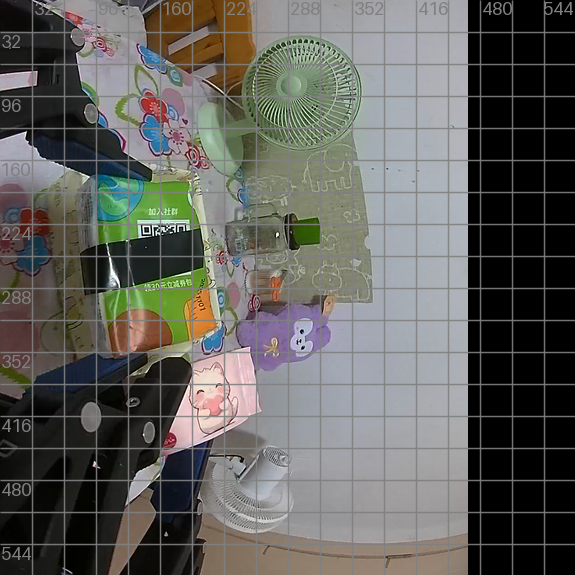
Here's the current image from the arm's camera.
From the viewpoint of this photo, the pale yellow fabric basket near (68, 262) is 0.23 meters away.
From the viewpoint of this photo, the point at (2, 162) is 0.18 meters away.
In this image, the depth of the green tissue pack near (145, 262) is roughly 0.11 meters.
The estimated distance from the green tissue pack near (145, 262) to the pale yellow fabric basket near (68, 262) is 0.17 meters.
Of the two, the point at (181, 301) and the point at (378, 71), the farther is the point at (378, 71).
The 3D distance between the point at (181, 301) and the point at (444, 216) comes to 0.64 meters.
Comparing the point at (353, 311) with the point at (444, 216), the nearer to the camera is the point at (444, 216).
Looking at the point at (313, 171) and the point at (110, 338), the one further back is the point at (313, 171).
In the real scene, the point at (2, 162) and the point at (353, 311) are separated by 0.71 meters, point to point.
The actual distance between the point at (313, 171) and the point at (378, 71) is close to 0.32 meters.
